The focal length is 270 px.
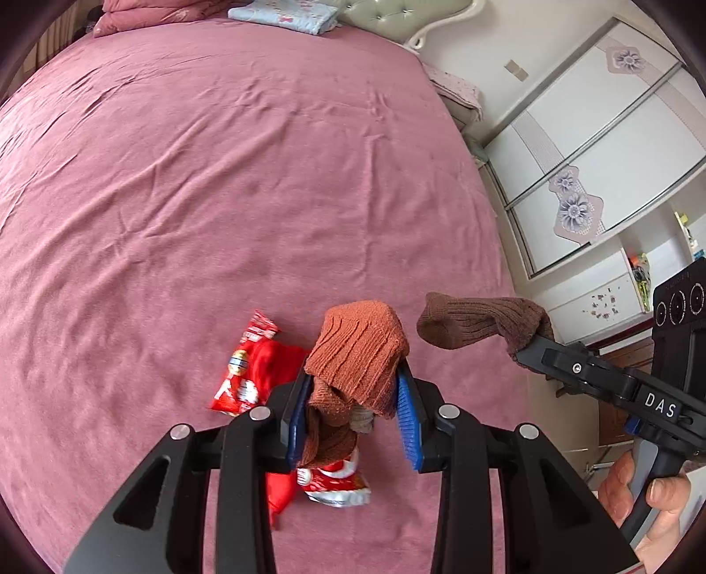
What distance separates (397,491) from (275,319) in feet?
0.790

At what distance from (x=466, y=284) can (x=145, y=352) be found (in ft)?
1.504

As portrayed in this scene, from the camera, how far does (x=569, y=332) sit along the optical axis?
1317 millimetres

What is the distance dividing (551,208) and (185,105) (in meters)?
1.755

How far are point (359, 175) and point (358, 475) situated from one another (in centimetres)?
41.6

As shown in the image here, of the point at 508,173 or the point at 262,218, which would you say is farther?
the point at 508,173

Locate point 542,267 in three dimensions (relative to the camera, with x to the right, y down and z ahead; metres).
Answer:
(1.096, -0.163, 1.305)

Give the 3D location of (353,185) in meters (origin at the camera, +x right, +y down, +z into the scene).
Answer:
(-0.002, -0.171, 0.400)

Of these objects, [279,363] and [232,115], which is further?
[232,115]

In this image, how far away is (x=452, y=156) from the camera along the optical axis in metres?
0.609

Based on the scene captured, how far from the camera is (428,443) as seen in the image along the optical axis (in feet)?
0.224

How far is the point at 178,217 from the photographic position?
10.55 inches

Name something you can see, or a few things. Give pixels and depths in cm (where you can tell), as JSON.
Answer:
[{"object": "white wardrobe", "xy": [595, 154]}, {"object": "pink bed", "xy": [220, 176], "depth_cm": 30.9}, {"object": "rust-orange sock", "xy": [357, 348], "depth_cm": 10.3}]

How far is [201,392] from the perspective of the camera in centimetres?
21.7

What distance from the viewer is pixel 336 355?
10.2 centimetres

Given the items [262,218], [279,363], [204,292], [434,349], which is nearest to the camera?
[279,363]

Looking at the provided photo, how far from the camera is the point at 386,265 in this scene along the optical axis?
365mm

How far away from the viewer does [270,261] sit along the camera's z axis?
0.983 feet
